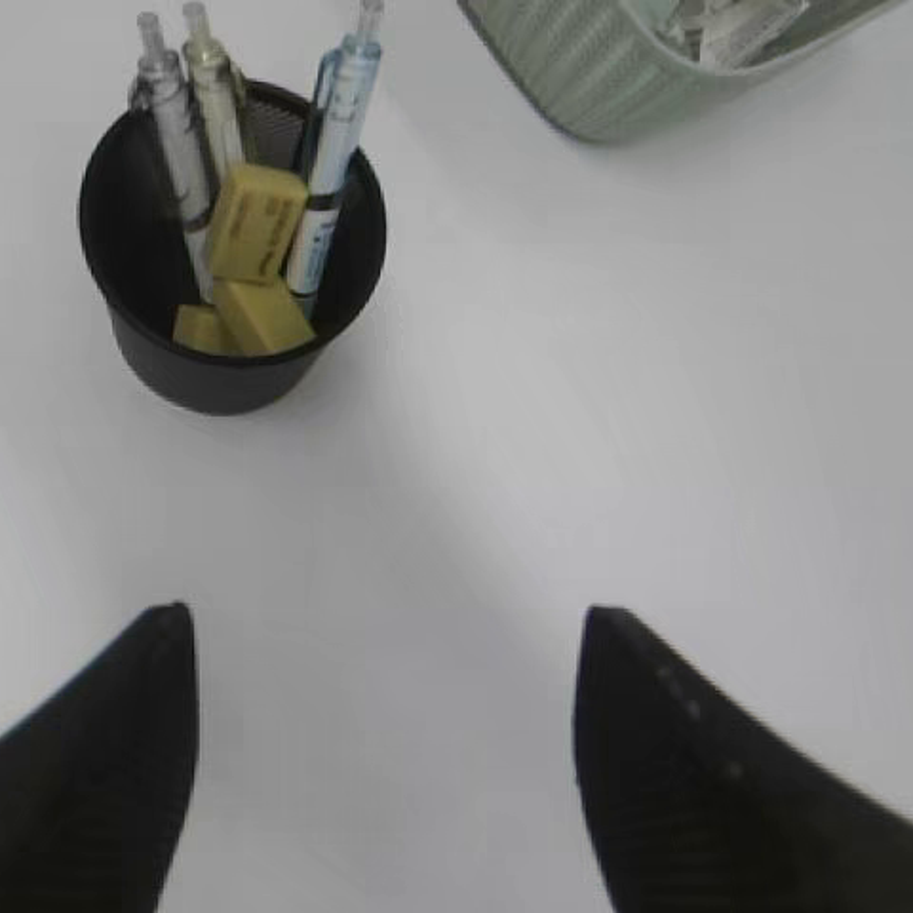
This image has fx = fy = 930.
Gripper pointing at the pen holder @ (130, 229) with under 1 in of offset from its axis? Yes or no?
No.

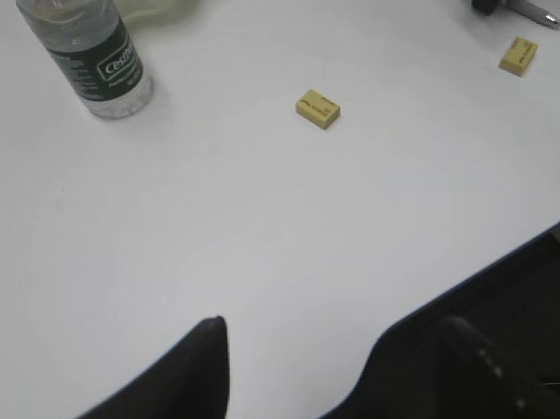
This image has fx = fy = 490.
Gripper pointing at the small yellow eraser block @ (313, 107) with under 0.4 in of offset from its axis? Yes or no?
No.

